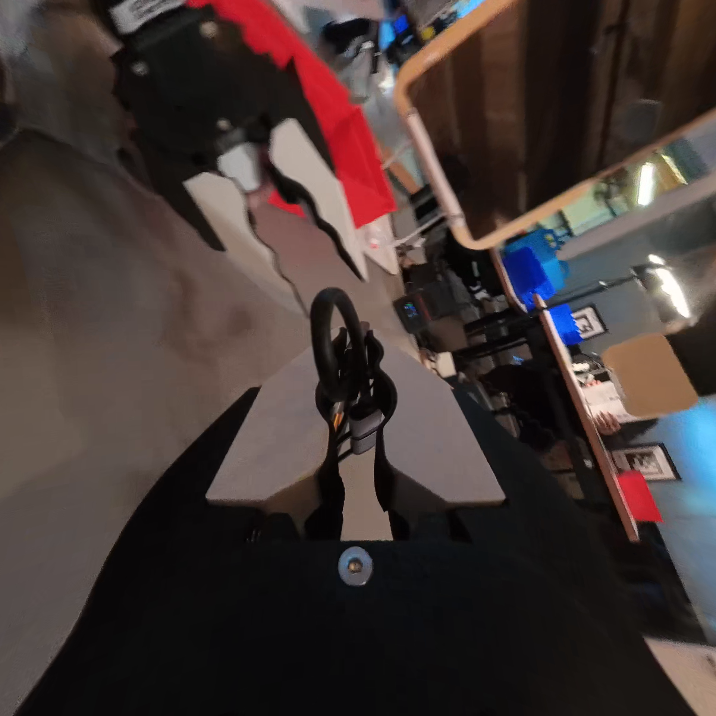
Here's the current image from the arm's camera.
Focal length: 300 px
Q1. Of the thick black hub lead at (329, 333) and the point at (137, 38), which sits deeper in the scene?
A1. The point at (137, 38) is deeper.

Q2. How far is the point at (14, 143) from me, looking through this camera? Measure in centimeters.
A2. 21.7 centimeters, roughly.

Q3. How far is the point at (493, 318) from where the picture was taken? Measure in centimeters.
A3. Estimated at 210.9 centimeters.

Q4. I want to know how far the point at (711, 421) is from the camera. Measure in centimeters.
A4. The point at (711, 421) sits about 264.5 centimeters away.

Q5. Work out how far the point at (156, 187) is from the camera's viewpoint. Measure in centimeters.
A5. Looks like 16.3 centimeters.

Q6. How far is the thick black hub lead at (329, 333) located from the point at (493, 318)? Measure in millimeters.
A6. I'd say 2256 millimeters.

